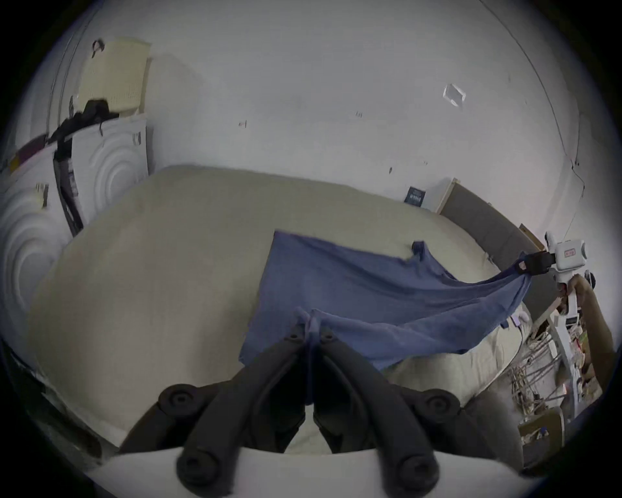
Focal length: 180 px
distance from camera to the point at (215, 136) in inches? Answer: 33.5
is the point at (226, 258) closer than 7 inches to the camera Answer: no
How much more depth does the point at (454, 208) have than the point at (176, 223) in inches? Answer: 27.4
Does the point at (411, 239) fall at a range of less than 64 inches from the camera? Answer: yes
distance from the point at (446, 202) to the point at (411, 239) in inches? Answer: 36.2
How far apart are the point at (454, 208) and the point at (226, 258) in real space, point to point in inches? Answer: 60.9
